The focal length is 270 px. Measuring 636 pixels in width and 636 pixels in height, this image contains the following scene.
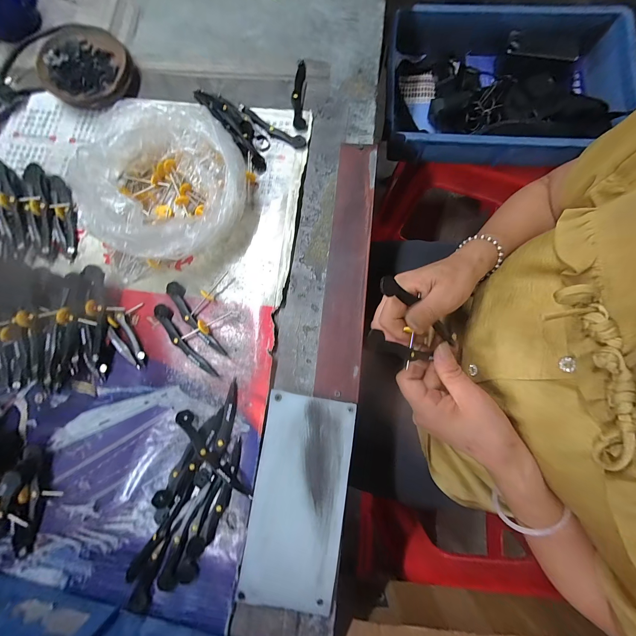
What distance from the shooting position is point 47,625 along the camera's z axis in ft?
0.777

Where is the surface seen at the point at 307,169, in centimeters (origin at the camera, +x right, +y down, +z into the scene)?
(-1.4, -19.2, 35.0)

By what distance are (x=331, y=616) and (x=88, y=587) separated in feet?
0.811

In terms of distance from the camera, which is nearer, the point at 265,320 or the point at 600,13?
the point at 265,320

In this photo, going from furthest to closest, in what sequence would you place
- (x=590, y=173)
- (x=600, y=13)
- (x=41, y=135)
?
(x=600, y=13) > (x=41, y=135) > (x=590, y=173)

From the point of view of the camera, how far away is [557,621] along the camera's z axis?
356mm

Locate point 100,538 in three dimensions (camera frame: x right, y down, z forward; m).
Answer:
(-0.231, 0.234, 0.287)

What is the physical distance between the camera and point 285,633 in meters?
0.263

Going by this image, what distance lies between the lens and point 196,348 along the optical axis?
12.42 inches

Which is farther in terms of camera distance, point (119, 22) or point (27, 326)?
point (119, 22)

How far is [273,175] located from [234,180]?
0.066 meters

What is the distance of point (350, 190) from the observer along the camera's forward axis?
0.348 meters

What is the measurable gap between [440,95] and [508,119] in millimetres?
129

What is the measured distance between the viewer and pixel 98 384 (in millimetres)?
314

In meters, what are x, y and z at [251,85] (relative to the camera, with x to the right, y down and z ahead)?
(-0.094, -0.328, 0.381)

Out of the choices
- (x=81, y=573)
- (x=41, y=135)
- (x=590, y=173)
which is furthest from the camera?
(x=41, y=135)

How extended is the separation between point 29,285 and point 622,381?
57.9 cm

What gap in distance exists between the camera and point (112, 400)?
0.310 metres

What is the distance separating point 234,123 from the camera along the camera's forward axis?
358 mm

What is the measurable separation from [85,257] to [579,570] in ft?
2.099

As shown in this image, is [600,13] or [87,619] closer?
[87,619]

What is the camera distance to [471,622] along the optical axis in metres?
0.335

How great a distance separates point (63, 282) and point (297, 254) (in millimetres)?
270
